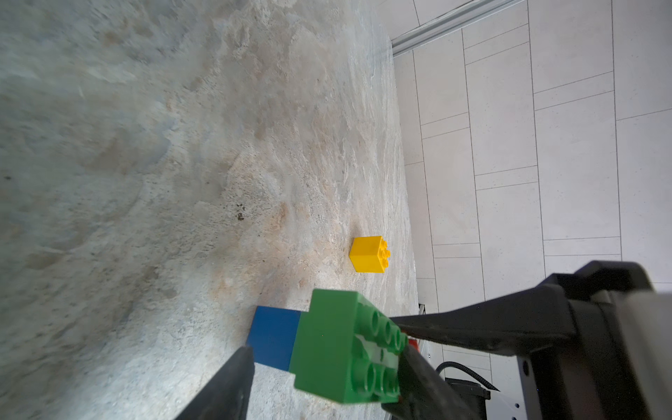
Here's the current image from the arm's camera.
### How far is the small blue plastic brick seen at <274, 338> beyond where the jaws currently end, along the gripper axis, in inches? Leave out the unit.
1.3

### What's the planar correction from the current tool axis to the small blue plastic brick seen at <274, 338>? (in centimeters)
3.0 to the left and 3.2 down

